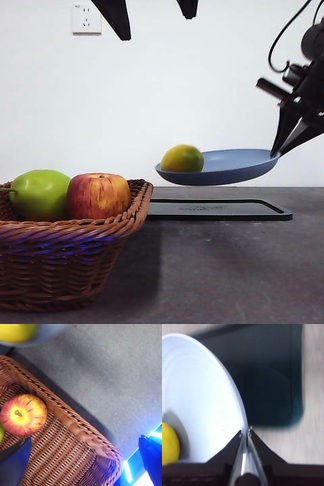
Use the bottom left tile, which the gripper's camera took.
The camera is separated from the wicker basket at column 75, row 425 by 30 cm.
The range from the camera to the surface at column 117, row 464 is 28 cm.
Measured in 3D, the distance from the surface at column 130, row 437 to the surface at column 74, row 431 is 11 cm.
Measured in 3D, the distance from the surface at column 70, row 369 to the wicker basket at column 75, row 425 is 12 cm.
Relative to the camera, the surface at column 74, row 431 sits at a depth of 33 cm.
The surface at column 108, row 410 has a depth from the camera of 34 cm.
